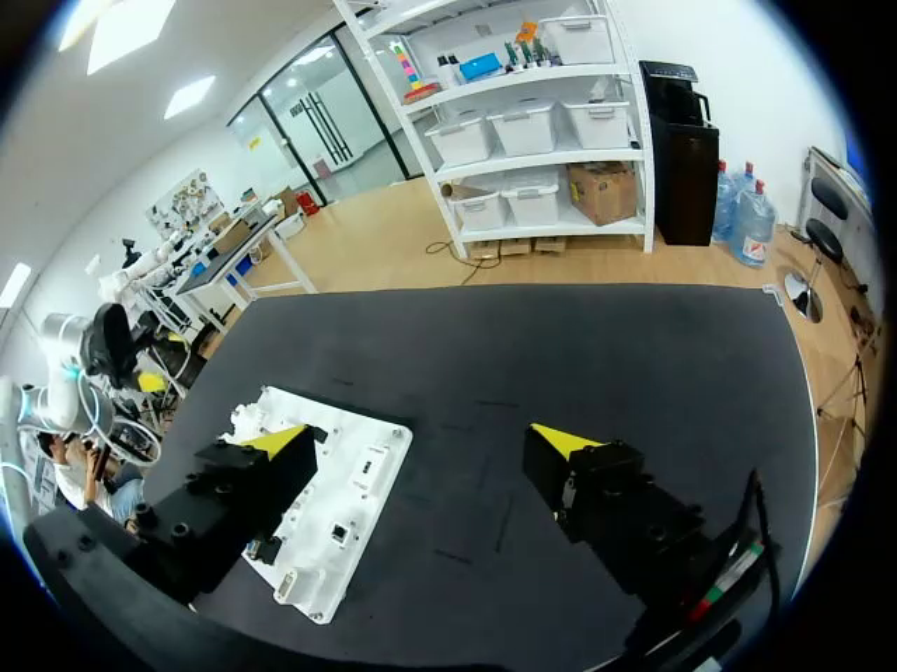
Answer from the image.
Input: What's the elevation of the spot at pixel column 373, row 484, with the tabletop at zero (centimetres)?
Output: 2.7 centimetres
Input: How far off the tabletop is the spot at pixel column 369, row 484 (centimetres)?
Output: 2.7 centimetres
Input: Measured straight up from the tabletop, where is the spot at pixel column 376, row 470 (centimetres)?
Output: 2.7 centimetres
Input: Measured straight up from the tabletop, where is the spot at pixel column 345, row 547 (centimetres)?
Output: 1.7 centimetres
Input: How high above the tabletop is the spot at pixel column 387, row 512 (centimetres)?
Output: 0.0 centimetres
